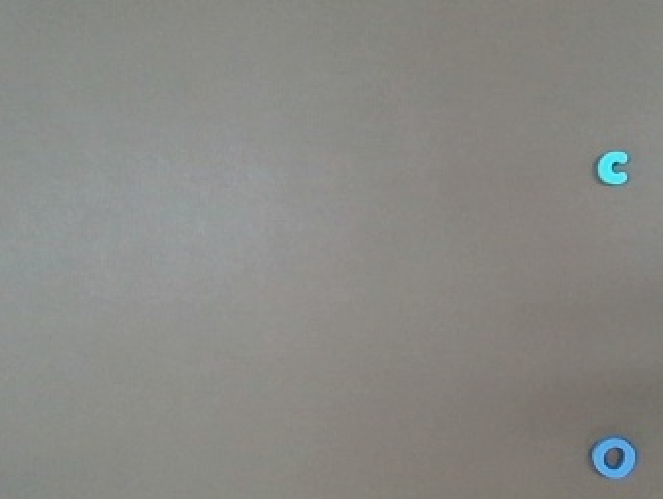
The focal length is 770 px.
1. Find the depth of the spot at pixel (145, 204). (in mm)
619
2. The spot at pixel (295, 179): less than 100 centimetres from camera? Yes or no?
Yes.
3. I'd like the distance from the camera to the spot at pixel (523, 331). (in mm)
580
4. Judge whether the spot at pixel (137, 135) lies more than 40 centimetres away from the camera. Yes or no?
Yes.
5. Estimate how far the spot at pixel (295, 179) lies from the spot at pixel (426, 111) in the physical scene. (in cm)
11.2
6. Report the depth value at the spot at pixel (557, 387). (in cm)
57.7
